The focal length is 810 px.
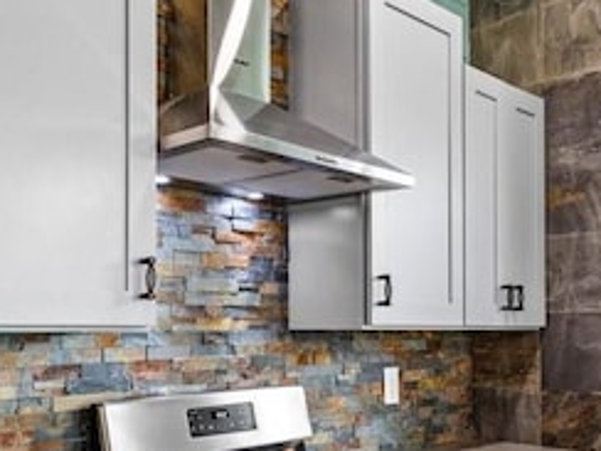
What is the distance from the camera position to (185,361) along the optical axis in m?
2.23

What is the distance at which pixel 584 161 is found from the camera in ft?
10.7

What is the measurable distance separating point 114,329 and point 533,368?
2110 millimetres

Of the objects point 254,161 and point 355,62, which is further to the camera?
point 355,62

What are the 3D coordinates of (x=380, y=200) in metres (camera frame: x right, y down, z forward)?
(0.23, -0.06, 2.46)

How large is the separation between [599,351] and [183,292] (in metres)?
1.71

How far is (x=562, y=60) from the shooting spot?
11.1 ft

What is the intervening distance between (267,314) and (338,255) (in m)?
0.28

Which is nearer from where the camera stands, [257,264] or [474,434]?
[257,264]

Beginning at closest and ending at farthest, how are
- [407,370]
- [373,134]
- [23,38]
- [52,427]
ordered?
[23,38]
[52,427]
[373,134]
[407,370]

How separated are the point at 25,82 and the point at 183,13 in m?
0.78

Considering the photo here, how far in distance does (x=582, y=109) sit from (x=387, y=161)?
1175 mm

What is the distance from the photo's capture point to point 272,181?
232 centimetres

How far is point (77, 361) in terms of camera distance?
6.41 feet

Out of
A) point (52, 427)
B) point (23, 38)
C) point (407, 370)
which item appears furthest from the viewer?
point (407, 370)

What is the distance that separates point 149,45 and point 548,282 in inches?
80.6

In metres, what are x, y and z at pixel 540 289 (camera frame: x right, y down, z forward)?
(0.91, 0.26, 3.24)

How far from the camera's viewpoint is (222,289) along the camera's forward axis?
2.38 meters

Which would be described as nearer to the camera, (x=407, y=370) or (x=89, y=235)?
(x=89, y=235)

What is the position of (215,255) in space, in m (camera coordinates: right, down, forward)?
(-0.25, 0.09, 2.36)

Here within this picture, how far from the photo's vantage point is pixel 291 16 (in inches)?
104

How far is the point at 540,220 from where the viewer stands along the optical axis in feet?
10.8

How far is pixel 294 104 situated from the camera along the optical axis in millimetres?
2597
